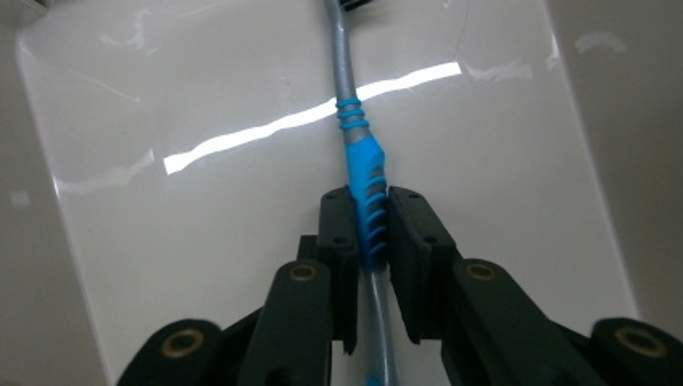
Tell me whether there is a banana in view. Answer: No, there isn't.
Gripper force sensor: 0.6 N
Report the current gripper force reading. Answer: 0.6 N
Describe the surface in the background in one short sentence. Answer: It is a smooth, glossy, off-white surface that reflects a bright streak of light.
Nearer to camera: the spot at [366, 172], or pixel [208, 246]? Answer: spot at [366, 172]
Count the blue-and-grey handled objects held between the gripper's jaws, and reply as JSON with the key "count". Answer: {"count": 1}
